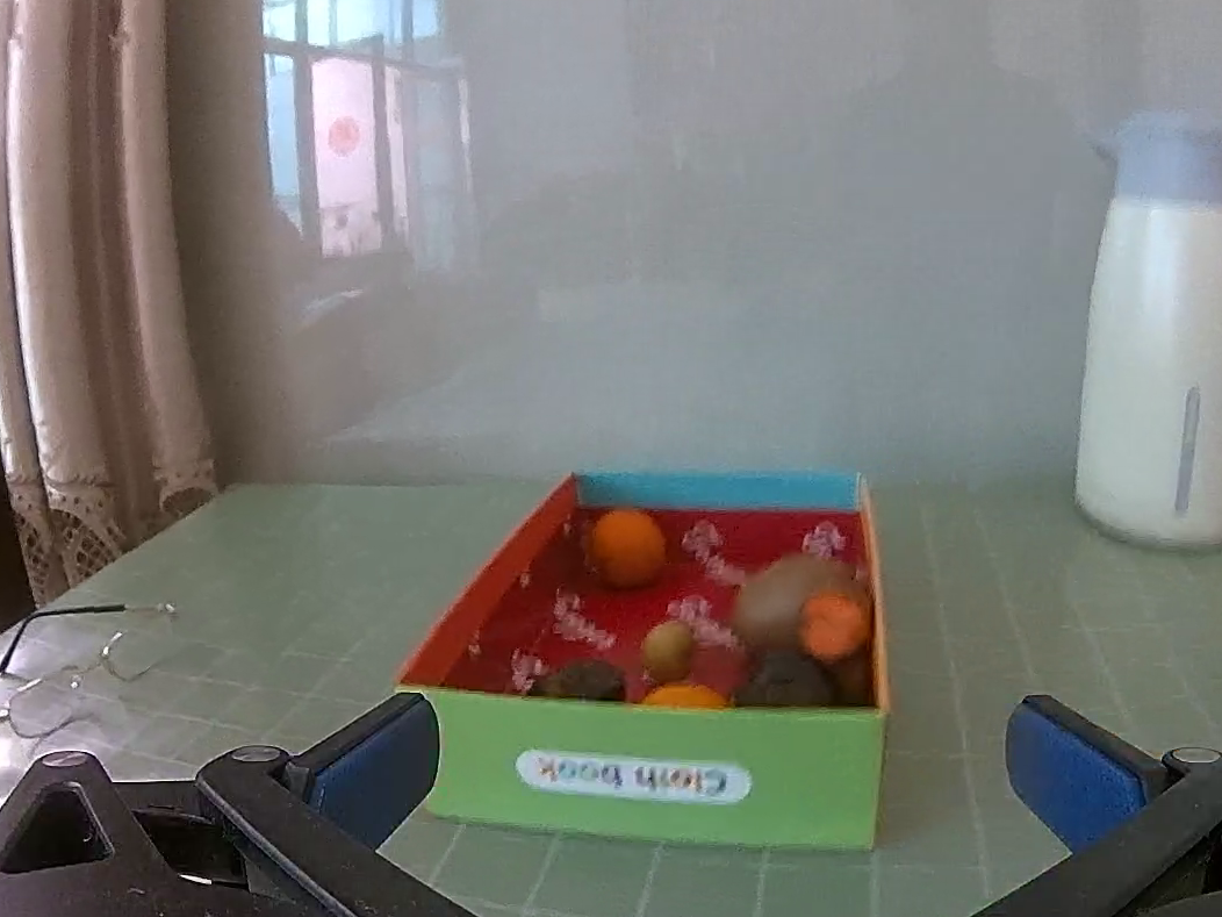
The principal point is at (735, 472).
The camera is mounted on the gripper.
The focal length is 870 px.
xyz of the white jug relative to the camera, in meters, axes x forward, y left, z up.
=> [0.447, -0.263, 0.105]
